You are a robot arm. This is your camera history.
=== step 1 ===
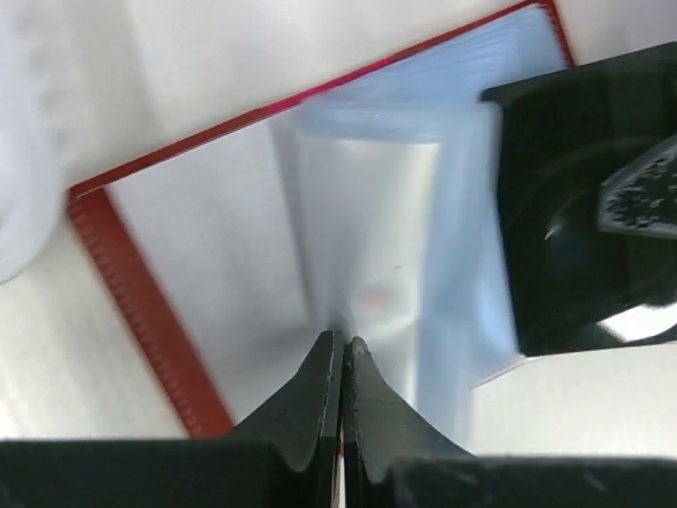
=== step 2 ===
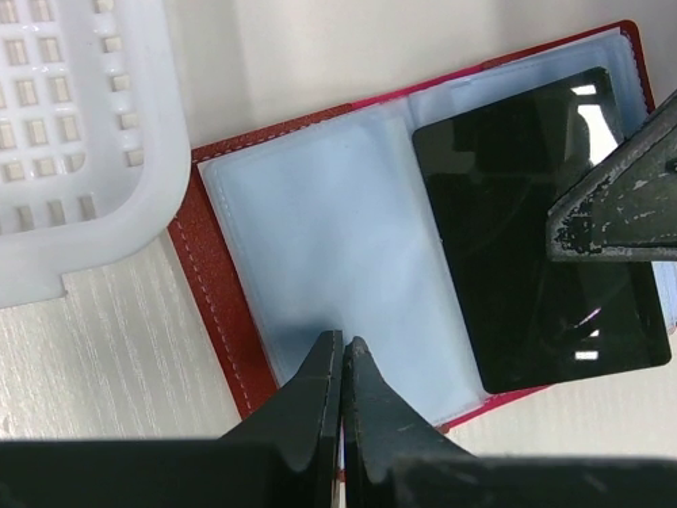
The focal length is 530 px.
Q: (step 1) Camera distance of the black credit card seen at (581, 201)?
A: Around 0.158 m.
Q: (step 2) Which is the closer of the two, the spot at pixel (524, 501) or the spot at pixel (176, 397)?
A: Looks like the spot at pixel (524, 501).
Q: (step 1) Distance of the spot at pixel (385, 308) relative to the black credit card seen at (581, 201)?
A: roughly 0.067 m
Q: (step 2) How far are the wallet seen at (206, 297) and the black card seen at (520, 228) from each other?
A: Straight line: 0.097 m.
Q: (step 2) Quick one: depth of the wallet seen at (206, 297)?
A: About 0.145 m.
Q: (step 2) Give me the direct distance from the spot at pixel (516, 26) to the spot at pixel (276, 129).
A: I get 0.085 m.
